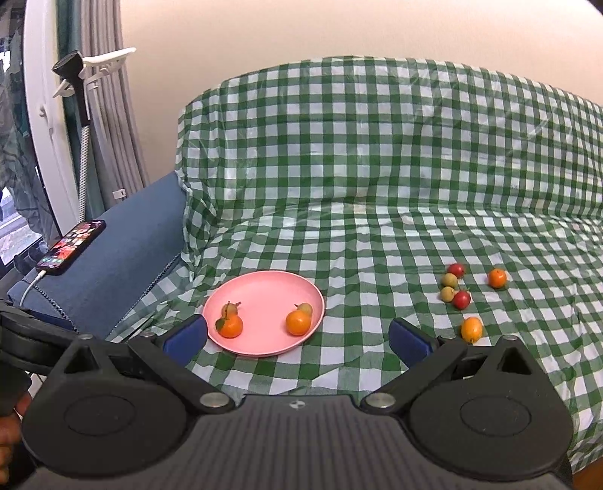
[request] Locate a yellow-orange fruit and estimate the distance from the camera (metres).
[reply] (472,329), 0.35 m
[request] Distance between point (85,213) and point (463,49) please
In metres, please. No need to be exact.
[reply] 1.41 m
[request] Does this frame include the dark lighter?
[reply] no
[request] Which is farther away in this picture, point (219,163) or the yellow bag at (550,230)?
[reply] The camera can't see the yellow bag from here.
